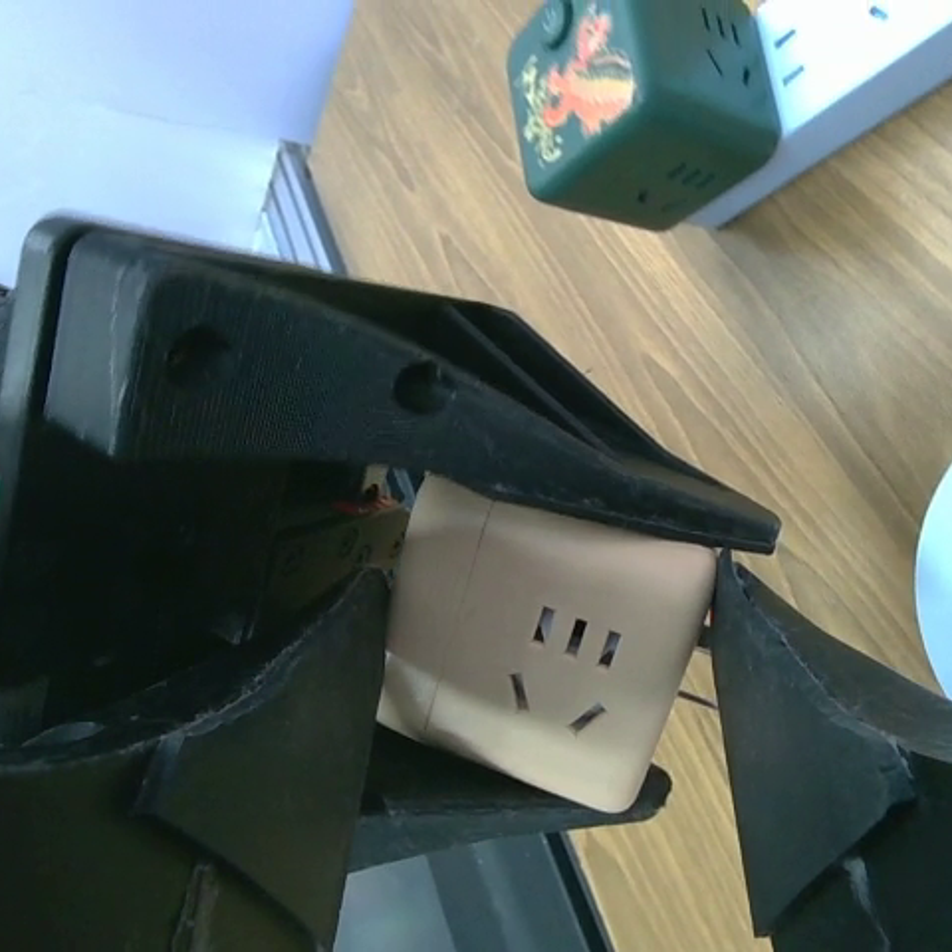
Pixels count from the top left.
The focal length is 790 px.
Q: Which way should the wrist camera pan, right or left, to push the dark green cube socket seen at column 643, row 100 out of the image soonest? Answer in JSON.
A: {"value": "left"}
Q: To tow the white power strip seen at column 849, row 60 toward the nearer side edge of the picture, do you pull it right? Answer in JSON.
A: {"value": "yes"}
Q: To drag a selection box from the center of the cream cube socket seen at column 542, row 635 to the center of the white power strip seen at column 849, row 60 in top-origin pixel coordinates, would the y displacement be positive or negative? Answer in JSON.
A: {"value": "negative"}
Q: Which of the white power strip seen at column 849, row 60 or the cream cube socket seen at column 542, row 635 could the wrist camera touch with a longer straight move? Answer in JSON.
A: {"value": "the white power strip"}
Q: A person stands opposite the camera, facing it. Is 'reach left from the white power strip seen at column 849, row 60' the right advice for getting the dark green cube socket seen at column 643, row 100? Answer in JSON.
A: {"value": "no"}
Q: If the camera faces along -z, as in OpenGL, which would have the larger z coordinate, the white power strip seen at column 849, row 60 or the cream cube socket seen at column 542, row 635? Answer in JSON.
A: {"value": "the cream cube socket"}
